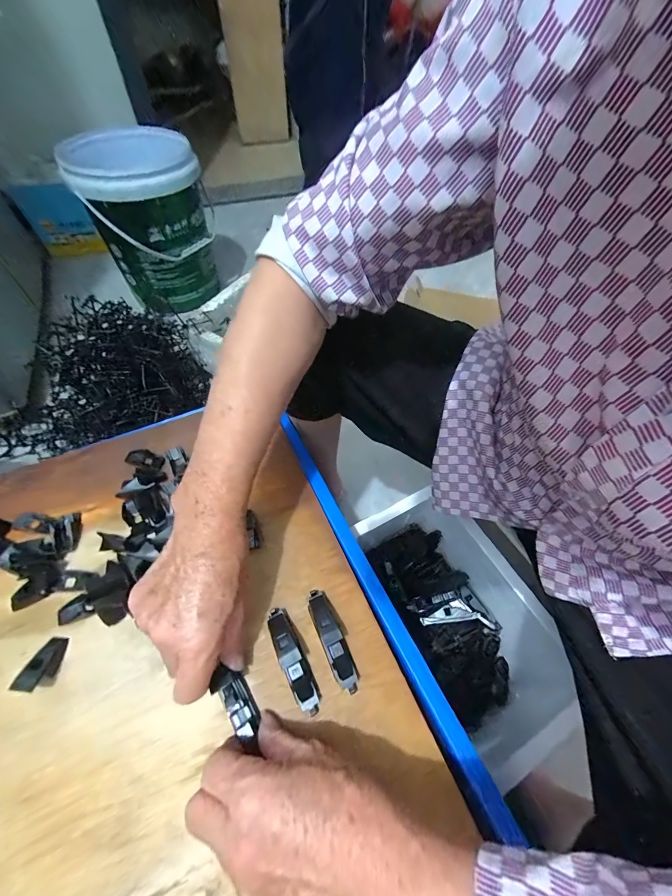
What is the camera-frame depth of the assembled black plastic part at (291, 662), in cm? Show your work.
Edges: (273, 609), (314, 715)
Real size parallel to the image plane ≈ 9.6 cm
Apparent size = √((314 - 273)² + (715 - 609)²) = 114 px
Focal length ≈ 340 px
Depth = focal length × real size / apparent size = 340 × 9.6 / 114 = 28.6 cm
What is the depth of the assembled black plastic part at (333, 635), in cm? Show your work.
Edges: (314, 590), (354, 693)
Real size parallel to the image plane ≈ 9.6 cm
Apparent size = √((354 - 314)² + (693 - 590)²) = 110 px
Depth = focal length × real size / apparent size = 340 × 9.6 / 110 = 29.7 cm
